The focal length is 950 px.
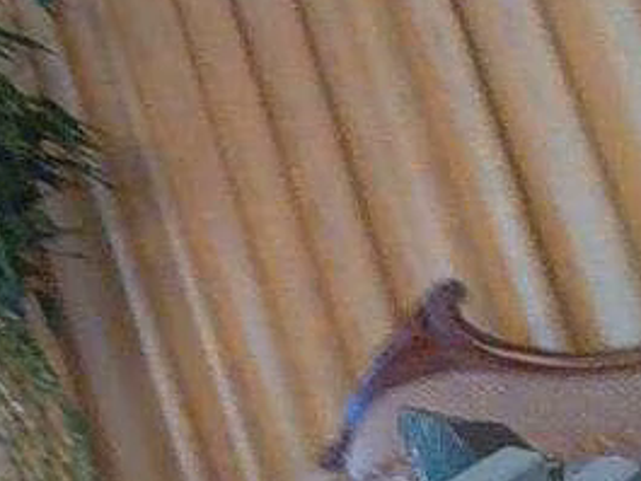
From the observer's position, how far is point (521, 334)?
91.02 inches

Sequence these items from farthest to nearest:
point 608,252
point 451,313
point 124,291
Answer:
point 124,291 → point 608,252 → point 451,313

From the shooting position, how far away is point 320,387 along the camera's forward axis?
258.1cm

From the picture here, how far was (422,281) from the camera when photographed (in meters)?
2.38

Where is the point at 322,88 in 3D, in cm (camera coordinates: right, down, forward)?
(0.1, -38.3, 240.9)

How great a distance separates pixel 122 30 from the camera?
260.4 cm

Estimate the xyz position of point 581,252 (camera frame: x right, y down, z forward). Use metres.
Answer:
(0.564, 0.024, 2.251)

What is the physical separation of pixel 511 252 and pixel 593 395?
0.64 meters

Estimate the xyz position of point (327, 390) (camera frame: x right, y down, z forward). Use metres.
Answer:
(0.011, 0.396, 2.574)

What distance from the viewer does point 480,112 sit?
226.3 cm

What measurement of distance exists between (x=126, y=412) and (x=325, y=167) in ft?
3.20

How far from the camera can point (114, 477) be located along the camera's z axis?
2.82 m

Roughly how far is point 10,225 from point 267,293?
2.588ft

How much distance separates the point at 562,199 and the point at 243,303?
2.836 ft

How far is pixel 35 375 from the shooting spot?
83.88 inches

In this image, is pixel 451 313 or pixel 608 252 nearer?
pixel 451 313

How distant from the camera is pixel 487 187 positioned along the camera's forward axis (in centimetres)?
228.9

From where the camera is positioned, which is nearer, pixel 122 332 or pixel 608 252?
pixel 608 252

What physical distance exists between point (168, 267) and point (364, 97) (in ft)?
2.44

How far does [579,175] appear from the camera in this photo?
221.4 cm

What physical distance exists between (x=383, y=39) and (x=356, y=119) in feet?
0.67

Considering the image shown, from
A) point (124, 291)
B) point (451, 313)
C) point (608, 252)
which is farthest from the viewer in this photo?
point (124, 291)

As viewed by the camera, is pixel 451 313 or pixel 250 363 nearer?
pixel 451 313
